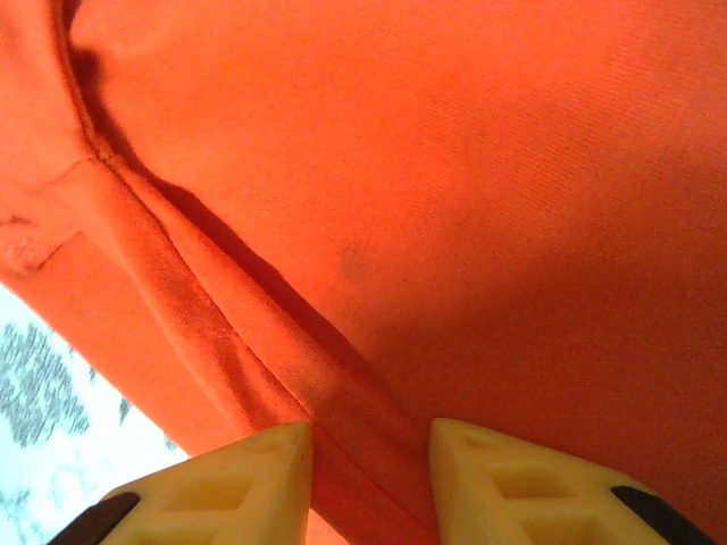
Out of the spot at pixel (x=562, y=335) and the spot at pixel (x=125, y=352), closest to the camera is the spot at pixel (x=562, y=335).
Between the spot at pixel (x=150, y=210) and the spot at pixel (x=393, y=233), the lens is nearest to the spot at pixel (x=393, y=233).
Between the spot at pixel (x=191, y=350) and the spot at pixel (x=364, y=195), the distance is 59 millimetres.
